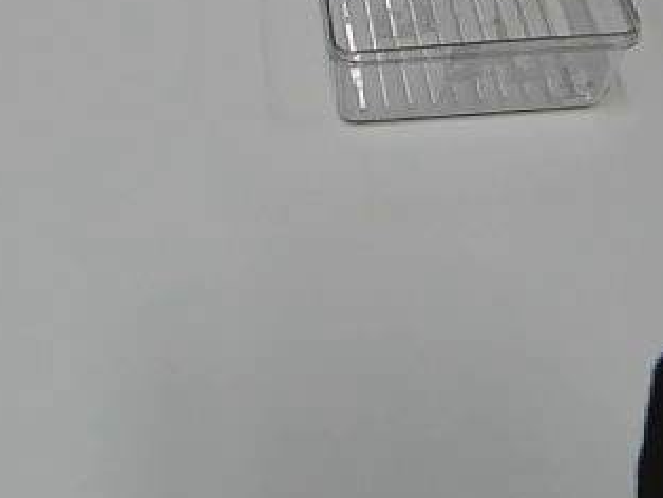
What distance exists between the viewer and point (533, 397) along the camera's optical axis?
15.76 inches

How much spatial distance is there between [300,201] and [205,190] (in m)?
0.042

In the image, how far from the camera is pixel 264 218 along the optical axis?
0.446 m

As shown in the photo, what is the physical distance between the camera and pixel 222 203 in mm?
449

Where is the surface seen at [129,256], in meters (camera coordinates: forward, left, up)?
(0.431, 0.084, -0.003)

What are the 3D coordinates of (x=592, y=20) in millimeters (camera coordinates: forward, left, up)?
(496, -123, 108)

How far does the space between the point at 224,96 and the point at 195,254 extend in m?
0.092

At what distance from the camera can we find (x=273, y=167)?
46.2 centimetres

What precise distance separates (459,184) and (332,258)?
69 mm

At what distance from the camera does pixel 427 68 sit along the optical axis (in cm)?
46.3

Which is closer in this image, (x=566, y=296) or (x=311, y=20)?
(x=566, y=296)

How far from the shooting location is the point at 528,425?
39.3cm

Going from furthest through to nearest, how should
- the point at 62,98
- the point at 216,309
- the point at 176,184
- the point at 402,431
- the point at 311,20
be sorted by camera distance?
1. the point at 311,20
2. the point at 62,98
3. the point at 176,184
4. the point at 216,309
5. the point at 402,431

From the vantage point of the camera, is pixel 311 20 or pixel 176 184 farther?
pixel 311 20

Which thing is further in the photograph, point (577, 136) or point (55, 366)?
point (577, 136)

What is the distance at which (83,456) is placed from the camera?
38.0 cm

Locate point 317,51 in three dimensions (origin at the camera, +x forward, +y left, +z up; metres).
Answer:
(0.507, 0.007, 0.097)

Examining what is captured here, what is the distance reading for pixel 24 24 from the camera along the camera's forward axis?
0.513 m

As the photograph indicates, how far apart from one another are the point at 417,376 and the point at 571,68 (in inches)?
6.39

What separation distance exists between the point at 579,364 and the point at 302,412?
0.350ft

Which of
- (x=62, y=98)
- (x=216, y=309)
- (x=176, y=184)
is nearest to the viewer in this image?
(x=216, y=309)

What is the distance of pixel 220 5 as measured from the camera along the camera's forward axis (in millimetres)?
525

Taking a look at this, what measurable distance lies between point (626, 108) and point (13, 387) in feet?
0.975
